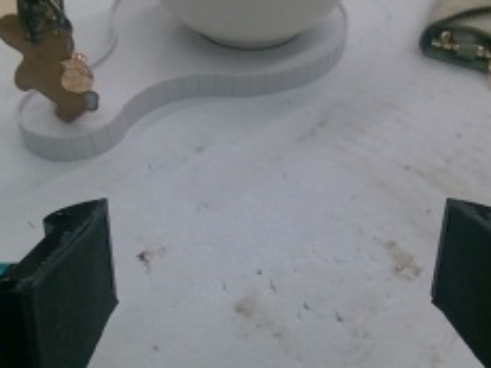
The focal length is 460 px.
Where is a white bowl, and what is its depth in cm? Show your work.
Position in the image: (247, 5)
Endpoints: (166, 8), (334, 8)
Size in the image = 334 - 166 = 168 px
Actual size ~ 9.9 cm
Distance = focal length * actual size / size in the image = 460 * 9.9 / 168 = 27.1 cm
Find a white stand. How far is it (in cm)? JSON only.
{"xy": [162, 67], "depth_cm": 27.9}
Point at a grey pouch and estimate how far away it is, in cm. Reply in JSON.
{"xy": [470, 37], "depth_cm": 30.5}
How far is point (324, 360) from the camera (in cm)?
17.8
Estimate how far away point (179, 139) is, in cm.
25.8
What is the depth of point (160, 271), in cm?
20.2
